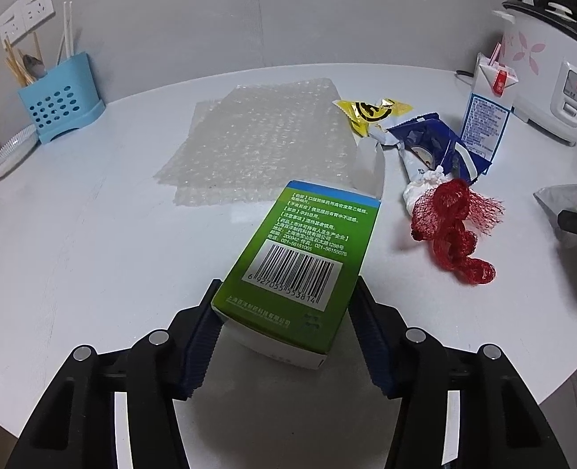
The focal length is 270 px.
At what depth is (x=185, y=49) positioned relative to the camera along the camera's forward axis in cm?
36.7

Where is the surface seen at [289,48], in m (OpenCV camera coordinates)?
(0.003, -0.322, 0.396)

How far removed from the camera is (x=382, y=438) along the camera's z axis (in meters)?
0.104

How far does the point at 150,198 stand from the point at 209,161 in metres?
0.067

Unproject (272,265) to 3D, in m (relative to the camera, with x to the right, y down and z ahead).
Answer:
(-0.006, 0.012, 0.104)

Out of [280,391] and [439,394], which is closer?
[439,394]

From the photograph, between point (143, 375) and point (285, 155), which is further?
point (285, 155)

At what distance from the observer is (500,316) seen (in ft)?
0.444

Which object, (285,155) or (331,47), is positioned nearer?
(285,155)

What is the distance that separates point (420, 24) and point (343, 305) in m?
0.546

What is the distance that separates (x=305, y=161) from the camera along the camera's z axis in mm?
239

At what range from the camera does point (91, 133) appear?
334 mm

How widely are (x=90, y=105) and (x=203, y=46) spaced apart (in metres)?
0.230

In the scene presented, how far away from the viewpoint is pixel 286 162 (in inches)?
9.39

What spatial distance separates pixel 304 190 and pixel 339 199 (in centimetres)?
1.7

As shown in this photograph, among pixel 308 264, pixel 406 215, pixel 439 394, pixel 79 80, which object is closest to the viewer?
pixel 439 394

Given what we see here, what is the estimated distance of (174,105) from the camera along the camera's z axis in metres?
0.348

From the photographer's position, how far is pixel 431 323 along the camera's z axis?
0.463ft

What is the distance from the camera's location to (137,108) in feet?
1.195

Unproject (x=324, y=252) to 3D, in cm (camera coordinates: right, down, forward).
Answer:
(1.4, 0.7, 10.7)

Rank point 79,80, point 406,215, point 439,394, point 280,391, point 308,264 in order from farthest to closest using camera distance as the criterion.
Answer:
point 79,80 > point 406,215 > point 280,391 > point 308,264 > point 439,394

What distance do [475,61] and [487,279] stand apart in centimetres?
56.6

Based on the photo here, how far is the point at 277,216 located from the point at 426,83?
427 mm
